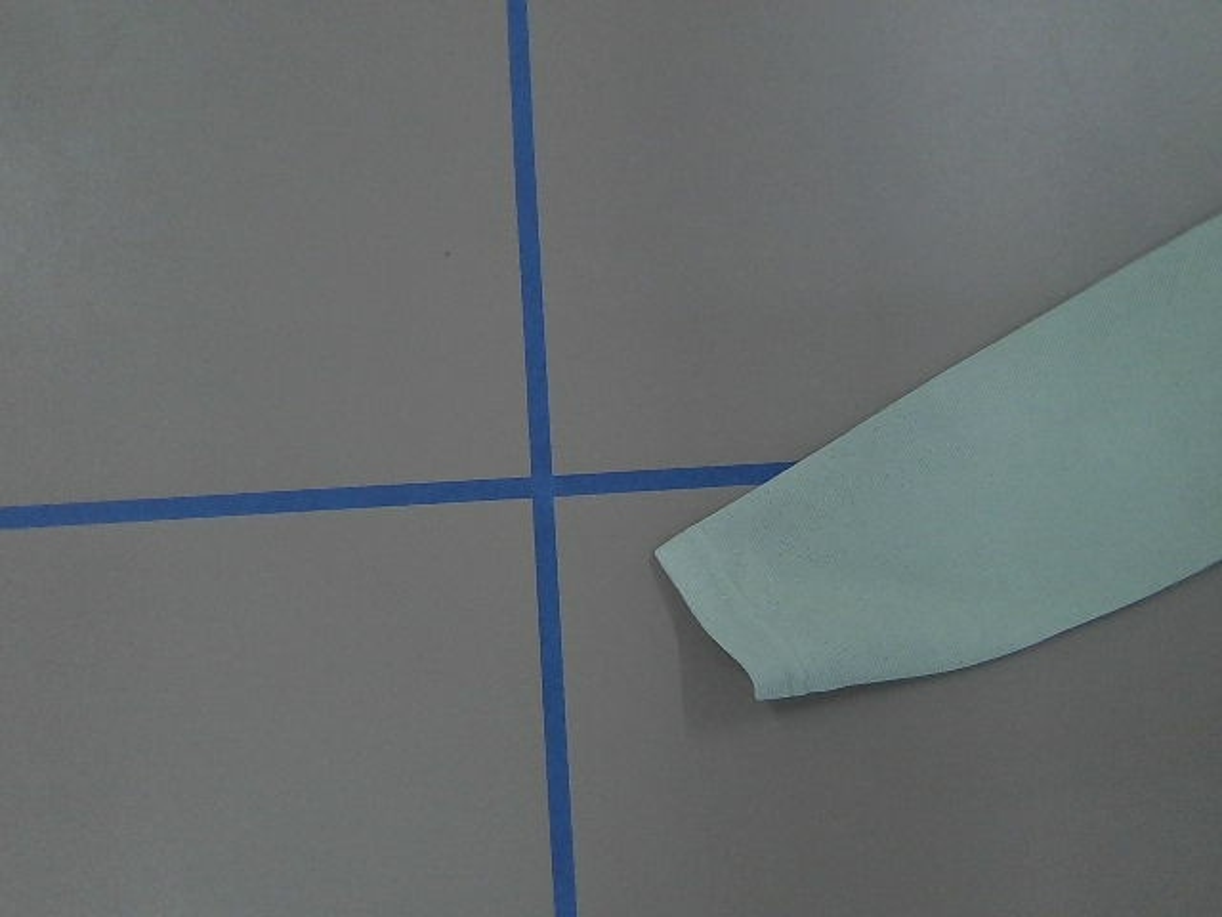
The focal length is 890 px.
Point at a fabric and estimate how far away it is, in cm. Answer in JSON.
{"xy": [1033, 491], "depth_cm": 43.0}
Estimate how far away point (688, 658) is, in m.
0.41
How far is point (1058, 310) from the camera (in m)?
0.44
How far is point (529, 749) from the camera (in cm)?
40.0
